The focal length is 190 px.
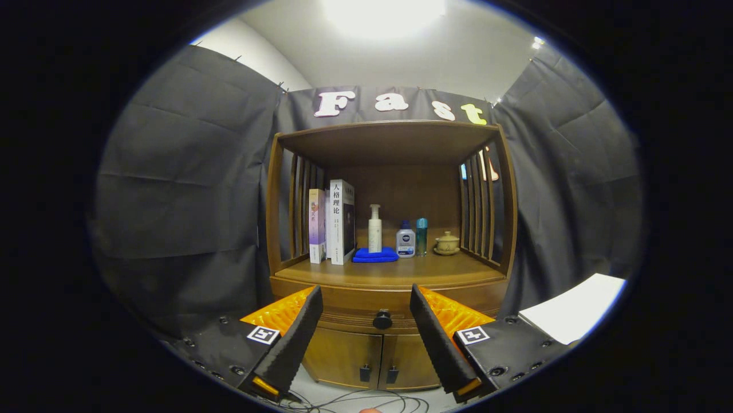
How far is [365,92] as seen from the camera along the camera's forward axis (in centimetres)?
108.5

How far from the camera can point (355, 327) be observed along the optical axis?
34.8 cm

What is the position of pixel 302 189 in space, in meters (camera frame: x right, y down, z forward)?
(-0.209, -0.087, 0.541)

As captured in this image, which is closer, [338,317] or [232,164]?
[338,317]

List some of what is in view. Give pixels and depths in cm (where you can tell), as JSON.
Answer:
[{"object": "round black knob", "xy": [382, 319], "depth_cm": 31.0}, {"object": "wooden cabinet", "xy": [389, 275], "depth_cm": 41.6}, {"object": "small clear bottle", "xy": [405, 241]}, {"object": "countertop", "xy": [424, 269], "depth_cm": 44.8}, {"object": "blue cloth", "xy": [375, 256], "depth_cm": 53.9}, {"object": "lidded pot", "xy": [447, 244], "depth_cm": 56.4}]

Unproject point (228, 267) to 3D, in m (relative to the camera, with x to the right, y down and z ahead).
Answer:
(-0.688, 0.296, 0.677)

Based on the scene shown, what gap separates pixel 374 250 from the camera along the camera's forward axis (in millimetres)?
592

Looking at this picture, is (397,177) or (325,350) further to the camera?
(397,177)

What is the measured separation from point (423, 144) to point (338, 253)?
1.403ft

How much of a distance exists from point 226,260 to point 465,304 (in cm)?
96.4

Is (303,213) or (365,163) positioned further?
(365,163)

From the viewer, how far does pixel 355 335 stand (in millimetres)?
349

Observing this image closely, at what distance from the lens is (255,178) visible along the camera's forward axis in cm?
88.1

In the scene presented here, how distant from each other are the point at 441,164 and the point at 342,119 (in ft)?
2.482

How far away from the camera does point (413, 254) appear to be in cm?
57.6

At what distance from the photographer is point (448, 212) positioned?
26.47 inches

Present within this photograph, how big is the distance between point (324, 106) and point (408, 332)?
1.412 m

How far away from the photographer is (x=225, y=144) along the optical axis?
70.7 cm
